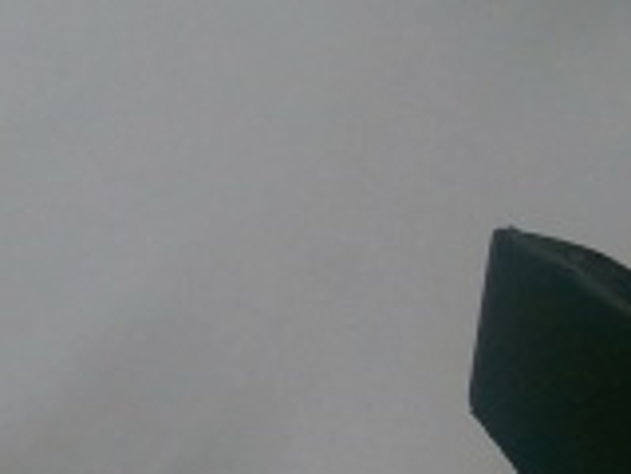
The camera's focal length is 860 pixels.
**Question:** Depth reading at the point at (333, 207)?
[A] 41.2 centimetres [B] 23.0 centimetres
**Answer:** [B]

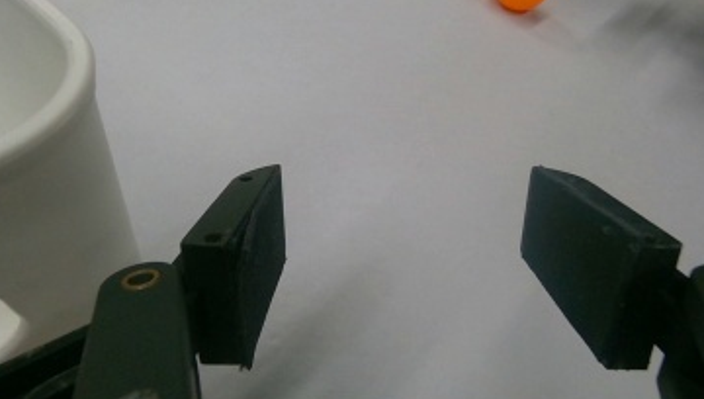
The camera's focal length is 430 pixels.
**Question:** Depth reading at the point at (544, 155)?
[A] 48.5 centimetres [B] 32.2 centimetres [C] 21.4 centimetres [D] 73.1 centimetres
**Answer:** [C]

